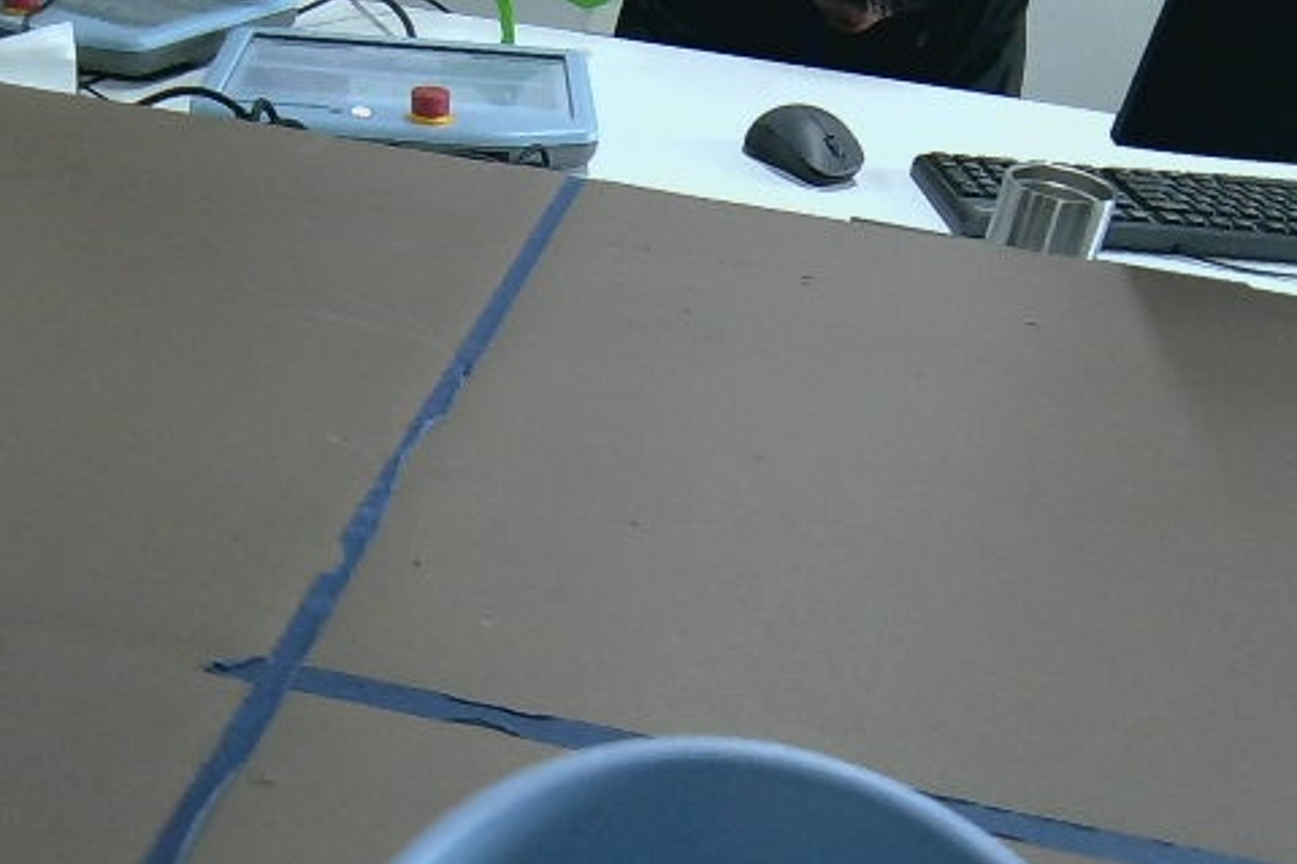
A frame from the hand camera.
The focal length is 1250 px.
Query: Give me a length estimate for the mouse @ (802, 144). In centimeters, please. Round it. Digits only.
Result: 9
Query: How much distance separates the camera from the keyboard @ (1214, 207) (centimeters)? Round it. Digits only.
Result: 95
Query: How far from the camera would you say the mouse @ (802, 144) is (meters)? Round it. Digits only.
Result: 0.96
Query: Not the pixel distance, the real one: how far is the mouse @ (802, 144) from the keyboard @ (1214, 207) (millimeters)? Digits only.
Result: 313
